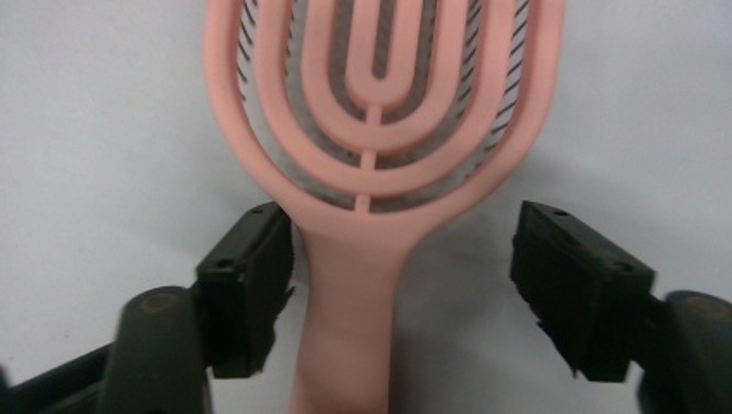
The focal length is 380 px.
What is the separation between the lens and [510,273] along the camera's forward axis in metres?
0.109

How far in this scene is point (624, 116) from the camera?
0.370 feet

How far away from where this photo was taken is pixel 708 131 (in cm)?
11.4

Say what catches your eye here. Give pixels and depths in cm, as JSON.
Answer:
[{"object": "pink hairbrush", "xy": [380, 130], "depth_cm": 8.1}]

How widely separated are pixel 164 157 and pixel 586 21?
13.2 cm

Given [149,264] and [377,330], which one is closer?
[377,330]

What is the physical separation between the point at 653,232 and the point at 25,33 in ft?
0.633

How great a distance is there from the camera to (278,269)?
82 mm

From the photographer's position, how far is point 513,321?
4.29 inches

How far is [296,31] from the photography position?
4.28 inches

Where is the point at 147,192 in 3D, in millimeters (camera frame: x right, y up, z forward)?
(-62, 4, 107)

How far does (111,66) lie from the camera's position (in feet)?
0.355

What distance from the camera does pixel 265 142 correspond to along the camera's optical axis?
4.28 inches

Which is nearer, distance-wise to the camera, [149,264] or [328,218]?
[328,218]

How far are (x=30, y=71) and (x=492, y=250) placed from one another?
143 mm

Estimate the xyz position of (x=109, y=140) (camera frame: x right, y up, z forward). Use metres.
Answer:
(-0.074, 0.019, 0.107)

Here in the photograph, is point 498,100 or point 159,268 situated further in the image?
point 159,268

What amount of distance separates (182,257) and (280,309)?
0.042 m
